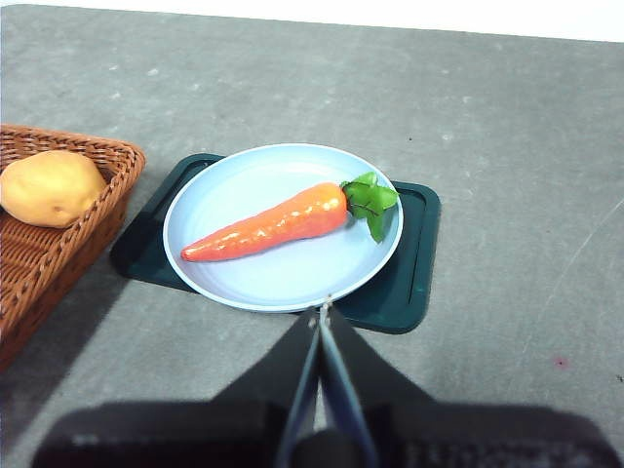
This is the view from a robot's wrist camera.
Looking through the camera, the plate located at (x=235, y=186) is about 41.2 cm away.
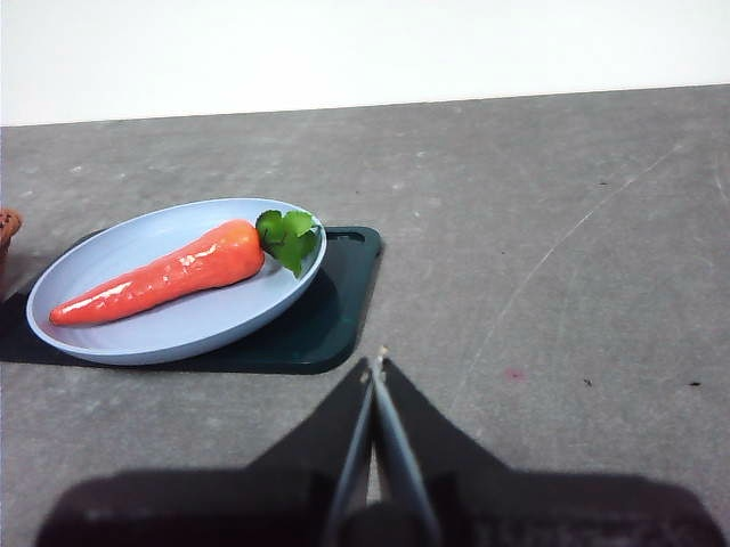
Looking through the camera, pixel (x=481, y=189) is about 47.1 cm away.
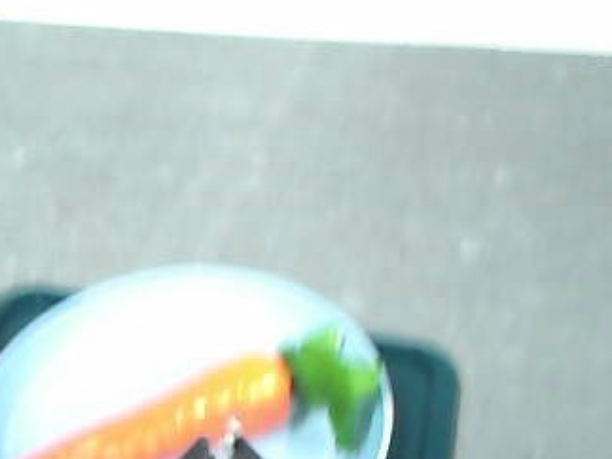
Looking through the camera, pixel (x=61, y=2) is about 78.6 cm away.
